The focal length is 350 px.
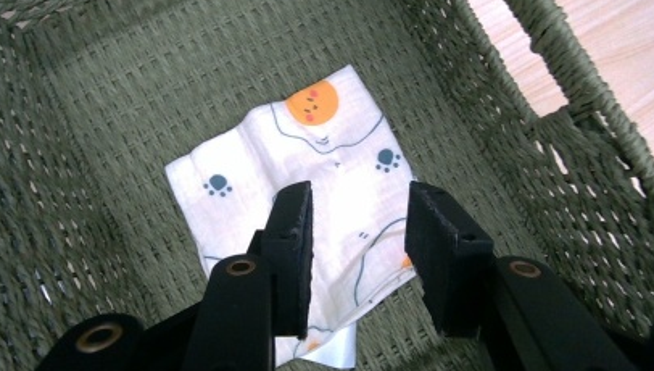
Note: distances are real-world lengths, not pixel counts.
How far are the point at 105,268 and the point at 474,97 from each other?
253mm

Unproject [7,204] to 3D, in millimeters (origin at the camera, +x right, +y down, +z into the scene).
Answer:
(-162, 9, 178)

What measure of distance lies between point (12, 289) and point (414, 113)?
9.54 inches

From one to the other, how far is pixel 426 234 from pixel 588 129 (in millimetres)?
105

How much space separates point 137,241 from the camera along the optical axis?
24.5 centimetres

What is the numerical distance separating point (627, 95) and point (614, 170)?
15.8 cm

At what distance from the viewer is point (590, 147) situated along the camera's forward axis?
0.15m

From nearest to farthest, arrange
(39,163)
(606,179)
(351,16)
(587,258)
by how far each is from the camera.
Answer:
1. (606,179)
2. (587,258)
3. (39,163)
4. (351,16)

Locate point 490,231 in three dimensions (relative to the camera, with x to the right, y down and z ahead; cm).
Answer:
(11.1, 3.1, 23.5)

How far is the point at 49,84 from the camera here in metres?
0.26

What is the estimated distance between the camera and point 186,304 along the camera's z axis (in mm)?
238

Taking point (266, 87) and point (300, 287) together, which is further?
point (266, 87)

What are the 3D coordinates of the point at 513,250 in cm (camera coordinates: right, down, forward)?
(12.6, 4.4, 23.4)

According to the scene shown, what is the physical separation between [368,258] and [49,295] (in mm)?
170

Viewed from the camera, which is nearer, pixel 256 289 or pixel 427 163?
pixel 256 289

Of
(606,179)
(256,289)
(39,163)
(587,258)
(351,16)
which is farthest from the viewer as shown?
(351,16)

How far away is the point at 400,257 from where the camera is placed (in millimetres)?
218

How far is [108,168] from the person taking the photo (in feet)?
0.82

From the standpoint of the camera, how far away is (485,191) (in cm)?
23.8

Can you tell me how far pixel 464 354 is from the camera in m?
0.23

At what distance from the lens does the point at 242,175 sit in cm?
23.2

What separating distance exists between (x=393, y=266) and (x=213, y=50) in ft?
0.65

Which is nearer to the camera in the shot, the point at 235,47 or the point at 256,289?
the point at 256,289
